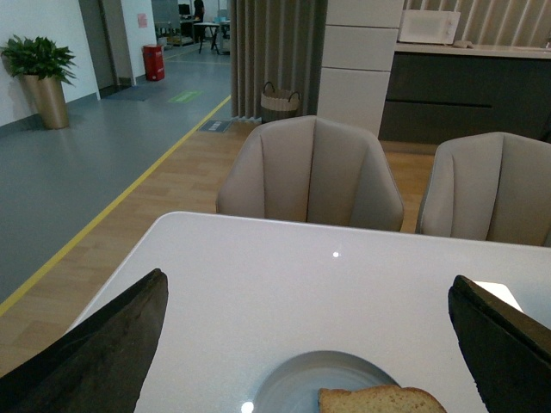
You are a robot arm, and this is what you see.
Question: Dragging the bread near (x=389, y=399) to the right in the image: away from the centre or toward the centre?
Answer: away from the centre

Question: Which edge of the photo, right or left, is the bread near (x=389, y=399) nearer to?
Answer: right

